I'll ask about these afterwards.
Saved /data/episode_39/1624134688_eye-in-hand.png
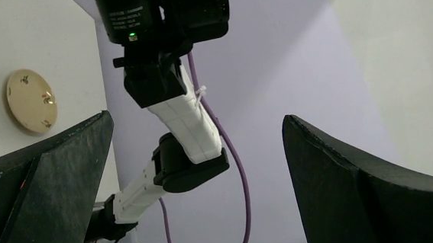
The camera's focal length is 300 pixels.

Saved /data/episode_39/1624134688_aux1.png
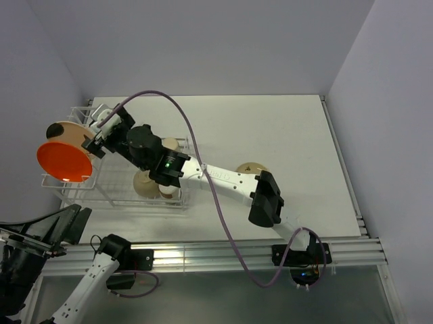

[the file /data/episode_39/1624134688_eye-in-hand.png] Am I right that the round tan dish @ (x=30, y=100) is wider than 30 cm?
no
